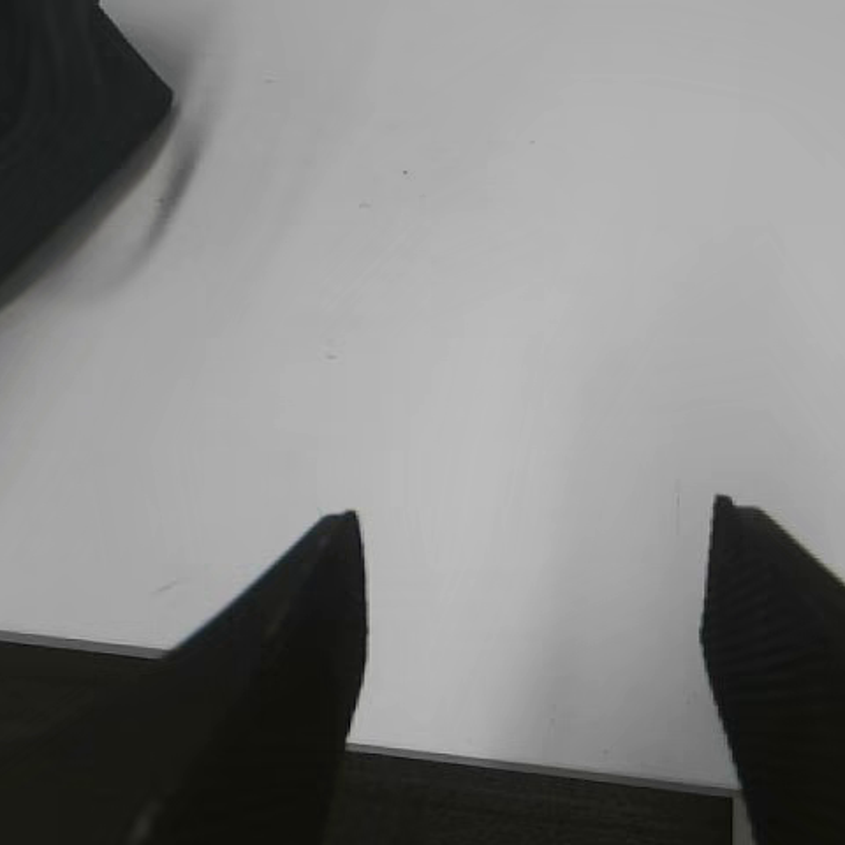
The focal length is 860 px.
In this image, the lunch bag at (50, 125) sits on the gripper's left.
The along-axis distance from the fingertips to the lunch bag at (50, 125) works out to 13 inches.
